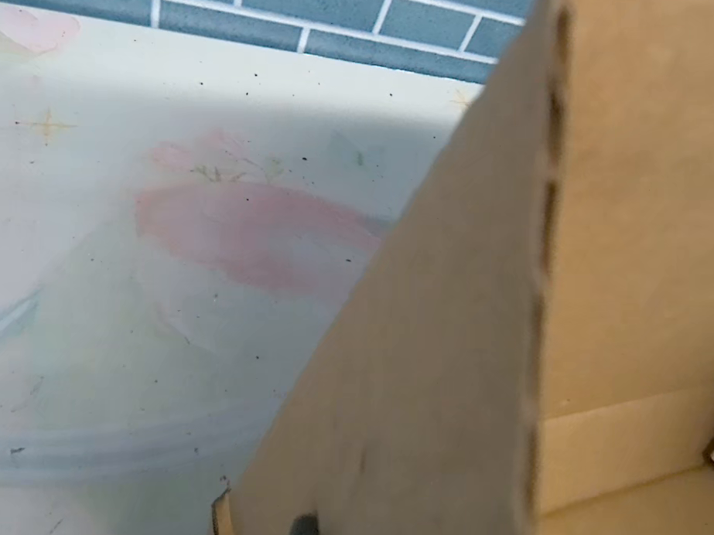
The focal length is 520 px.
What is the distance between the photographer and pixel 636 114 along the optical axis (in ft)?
0.214

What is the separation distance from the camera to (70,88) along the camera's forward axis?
1.013 feet

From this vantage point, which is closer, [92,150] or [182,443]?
[182,443]

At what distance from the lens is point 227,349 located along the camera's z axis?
9.69 inches

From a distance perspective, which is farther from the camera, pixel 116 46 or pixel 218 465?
pixel 116 46

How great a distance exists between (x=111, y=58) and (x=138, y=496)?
27.0 cm

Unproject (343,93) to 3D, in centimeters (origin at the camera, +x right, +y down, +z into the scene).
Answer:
(-1.3, -13.0, 40.8)

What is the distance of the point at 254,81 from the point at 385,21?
15.4 centimetres

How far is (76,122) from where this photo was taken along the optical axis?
0.295 m

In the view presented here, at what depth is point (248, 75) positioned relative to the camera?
1.246 ft

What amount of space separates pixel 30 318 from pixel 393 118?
287 millimetres

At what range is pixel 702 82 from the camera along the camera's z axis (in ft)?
0.206

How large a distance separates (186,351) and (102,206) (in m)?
0.093

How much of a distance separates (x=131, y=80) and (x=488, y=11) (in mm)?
328

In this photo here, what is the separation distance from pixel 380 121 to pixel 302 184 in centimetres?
10.5

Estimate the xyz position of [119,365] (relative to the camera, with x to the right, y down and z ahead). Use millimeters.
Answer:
(-105, 40, 224)

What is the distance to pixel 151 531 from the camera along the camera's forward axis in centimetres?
19.3

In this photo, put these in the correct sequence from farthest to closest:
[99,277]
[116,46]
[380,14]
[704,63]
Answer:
1. [380,14]
2. [116,46]
3. [99,277]
4. [704,63]

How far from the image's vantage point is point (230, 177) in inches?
12.30

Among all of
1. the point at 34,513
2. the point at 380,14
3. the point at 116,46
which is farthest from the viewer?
the point at 380,14

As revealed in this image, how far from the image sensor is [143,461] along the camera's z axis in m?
0.205

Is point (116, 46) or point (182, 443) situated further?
point (116, 46)

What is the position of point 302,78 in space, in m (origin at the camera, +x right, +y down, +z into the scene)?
(-0.045, -0.139, 0.400)
